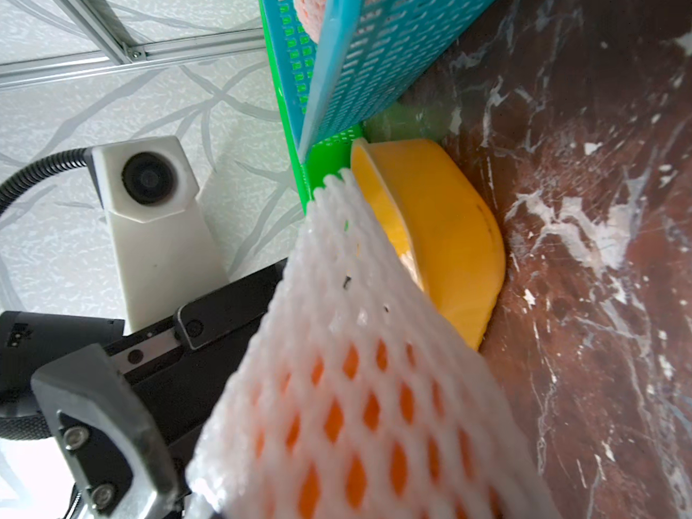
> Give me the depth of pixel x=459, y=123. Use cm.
The depth is 24.7 centimetres.
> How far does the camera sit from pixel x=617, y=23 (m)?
I'd say 0.124 metres.
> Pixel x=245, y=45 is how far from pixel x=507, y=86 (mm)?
Just about 762 millimetres.
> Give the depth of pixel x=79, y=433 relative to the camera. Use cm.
About 13.1 centimetres.
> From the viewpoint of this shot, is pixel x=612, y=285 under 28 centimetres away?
yes
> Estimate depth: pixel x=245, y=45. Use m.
Pixel x=245, y=45 sits about 0.793 metres away.
